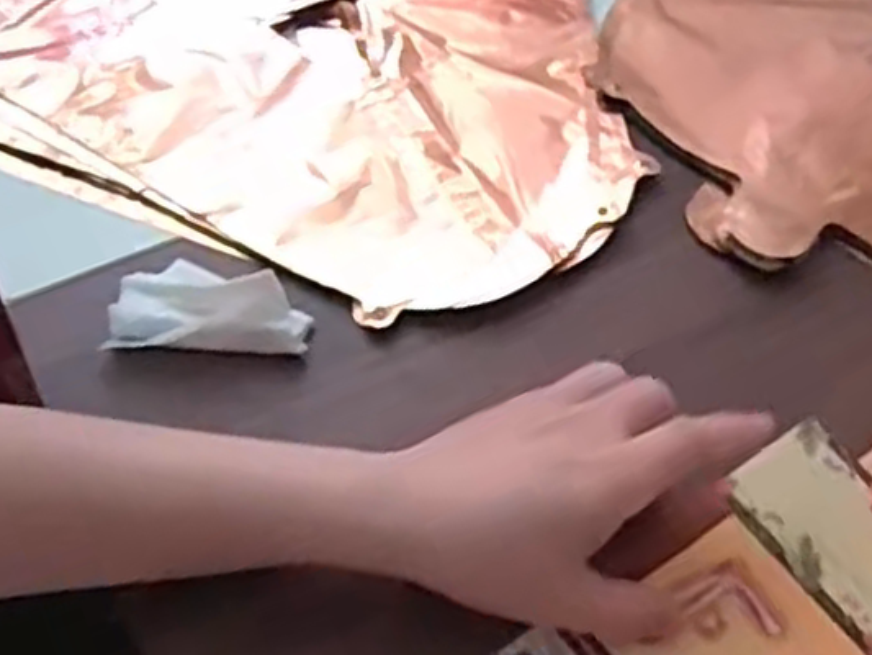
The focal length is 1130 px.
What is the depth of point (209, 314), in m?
0.45
